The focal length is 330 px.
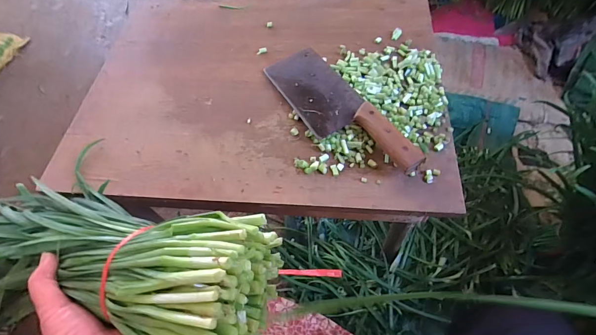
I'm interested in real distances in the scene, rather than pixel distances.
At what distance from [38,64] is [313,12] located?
1077 mm

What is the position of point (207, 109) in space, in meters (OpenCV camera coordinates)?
(-0.143, -0.091, 0.517)

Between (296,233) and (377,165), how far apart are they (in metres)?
0.386

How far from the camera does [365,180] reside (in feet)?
1.432

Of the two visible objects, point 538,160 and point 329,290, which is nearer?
point 329,290

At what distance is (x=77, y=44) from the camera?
3.874 ft

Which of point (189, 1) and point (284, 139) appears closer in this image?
point (284, 139)

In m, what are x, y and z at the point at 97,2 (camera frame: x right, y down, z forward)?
(-0.787, -0.648, 1.288)

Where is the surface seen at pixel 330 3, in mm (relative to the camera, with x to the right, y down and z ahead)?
(60, -308, 620)

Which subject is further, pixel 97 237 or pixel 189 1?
pixel 189 1

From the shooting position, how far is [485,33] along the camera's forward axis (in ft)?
3.550

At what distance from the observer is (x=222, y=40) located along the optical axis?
593 mm

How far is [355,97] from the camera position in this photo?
1.576 ft

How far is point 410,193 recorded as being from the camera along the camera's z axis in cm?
42.5

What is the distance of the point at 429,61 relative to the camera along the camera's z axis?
525 millimetres

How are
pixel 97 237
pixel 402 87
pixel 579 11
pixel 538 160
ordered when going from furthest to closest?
pixel 579 11 → pixel 538 160 → pixel 402 87 → pixel 97 237

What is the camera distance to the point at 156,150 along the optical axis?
485 millimetres

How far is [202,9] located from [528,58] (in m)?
0.927

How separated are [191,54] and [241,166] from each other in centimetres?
25.5

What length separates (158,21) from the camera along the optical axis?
0.632 meters

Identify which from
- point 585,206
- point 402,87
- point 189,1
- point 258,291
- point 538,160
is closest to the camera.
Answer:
point 258,291

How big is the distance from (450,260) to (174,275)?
0.605 meters

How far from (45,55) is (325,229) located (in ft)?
3.820
